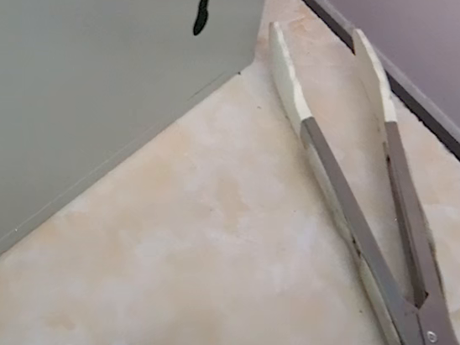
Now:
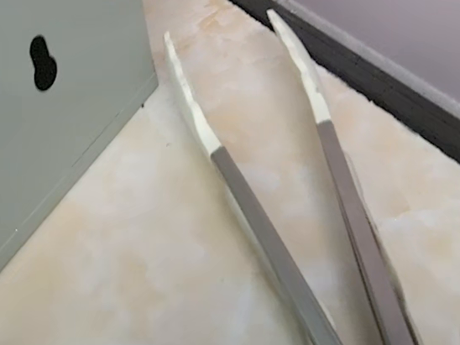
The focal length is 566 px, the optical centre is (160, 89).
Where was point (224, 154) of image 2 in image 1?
[313, 123]
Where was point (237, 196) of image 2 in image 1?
[320, 153]
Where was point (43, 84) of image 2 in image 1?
[196, 29]
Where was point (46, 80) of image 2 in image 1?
[198, 27]
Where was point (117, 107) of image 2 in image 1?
[225, 66]
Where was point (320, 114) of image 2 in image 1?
[389, 115]
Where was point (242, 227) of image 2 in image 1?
[316, 178]
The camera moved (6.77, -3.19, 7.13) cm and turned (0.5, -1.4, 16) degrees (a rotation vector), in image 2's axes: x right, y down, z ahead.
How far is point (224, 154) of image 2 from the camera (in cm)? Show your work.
Same point in image 1: (313, 123)
Lens distortion: small
Without the rotation = (313, 123) rotated by (-0.5, 1.4, -16) degrees = (332, 82)
Disparity in x = 332 − 224 = 108 px
Pixels from centre = 332 − 160 = 172 px
Depth = (focal length × move right − pixels from centre × move ahead) ÷ disparity = (566 × 6.77 − 172 × 7.13) ÷ 108 = (3831.82 − 1226.36) ÷ 108 = 2605.46 ÷ 108 = 24.1 cm
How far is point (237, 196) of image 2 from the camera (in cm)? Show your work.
Same point in image 1: (320, 153)
Lens distortion: small, but non-square pixels can throw off triangulation
Depth ≈ 23.0 cm
